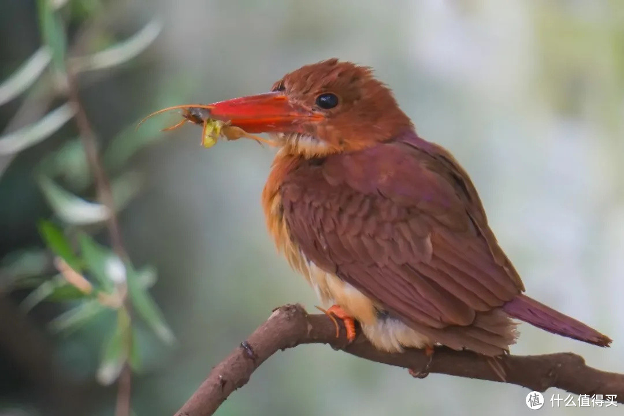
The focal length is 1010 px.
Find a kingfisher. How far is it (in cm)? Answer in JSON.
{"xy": [385, 218], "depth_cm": 50.4}
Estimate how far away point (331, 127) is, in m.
0.533
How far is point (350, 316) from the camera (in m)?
0.517
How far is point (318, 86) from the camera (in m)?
0.532
